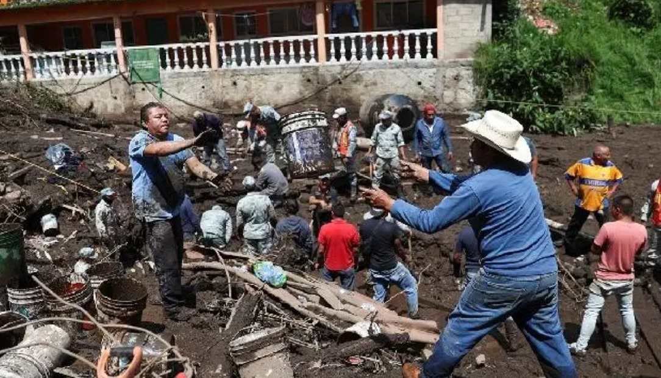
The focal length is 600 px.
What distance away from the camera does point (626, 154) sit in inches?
520

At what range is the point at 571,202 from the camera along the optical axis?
10.9 meters

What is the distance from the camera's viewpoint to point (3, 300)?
18.7 ft

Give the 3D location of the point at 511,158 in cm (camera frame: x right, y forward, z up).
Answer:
(115, 384, 19)

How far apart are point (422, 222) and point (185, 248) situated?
486 centimetres

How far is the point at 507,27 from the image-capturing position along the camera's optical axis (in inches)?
676

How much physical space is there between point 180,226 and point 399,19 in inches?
609

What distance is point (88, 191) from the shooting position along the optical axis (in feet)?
33.8

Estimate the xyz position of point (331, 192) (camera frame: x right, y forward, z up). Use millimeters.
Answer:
(17, 11070, -67)

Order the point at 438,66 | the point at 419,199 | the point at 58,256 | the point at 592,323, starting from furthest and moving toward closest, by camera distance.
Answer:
the point at 438,66 > the point at 419,199 > the point at 58,256 > the point at 592,323

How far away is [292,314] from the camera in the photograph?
6.16 metres

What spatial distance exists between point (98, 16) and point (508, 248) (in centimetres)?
1775

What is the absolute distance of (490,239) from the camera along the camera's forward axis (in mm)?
3840

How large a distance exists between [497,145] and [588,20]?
1855 centimetres

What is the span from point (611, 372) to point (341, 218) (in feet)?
11.3

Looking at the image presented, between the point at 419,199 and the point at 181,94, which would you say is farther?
the point at 181,94

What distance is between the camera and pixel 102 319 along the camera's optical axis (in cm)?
523

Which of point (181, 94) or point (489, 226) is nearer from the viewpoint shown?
point (489, 226)

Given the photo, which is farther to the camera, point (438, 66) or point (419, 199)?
point (438, 66)

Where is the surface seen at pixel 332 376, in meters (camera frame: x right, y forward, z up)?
(0.01, 5.14, -1.59)

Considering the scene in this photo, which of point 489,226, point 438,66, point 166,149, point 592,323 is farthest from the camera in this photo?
point 438,66

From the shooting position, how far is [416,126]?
11648 mm

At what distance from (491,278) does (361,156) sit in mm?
10084
